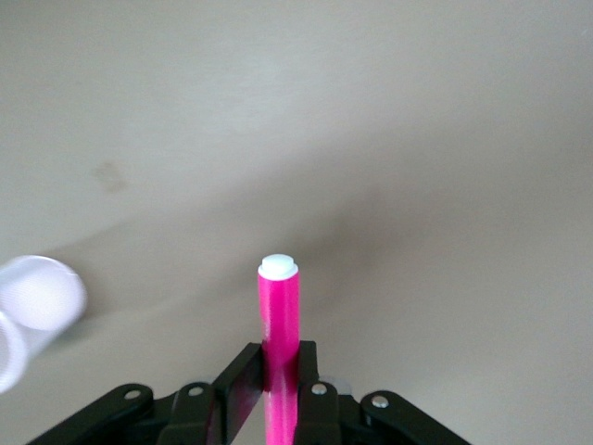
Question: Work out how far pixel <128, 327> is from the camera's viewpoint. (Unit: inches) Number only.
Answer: 14.9

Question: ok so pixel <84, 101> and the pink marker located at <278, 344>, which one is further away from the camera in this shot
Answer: pixel <84, 101>

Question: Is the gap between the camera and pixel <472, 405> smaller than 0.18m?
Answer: no

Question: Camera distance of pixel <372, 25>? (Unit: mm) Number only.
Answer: 320

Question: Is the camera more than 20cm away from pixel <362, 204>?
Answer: yes

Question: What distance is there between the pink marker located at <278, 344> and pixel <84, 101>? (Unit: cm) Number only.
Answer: 30.7

